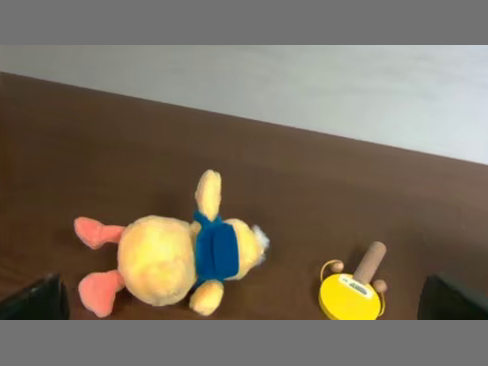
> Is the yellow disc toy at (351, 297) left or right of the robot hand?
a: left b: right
b
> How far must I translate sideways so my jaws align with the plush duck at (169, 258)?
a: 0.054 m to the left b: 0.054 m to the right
a
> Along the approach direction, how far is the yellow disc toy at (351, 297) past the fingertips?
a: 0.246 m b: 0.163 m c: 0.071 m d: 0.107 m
b
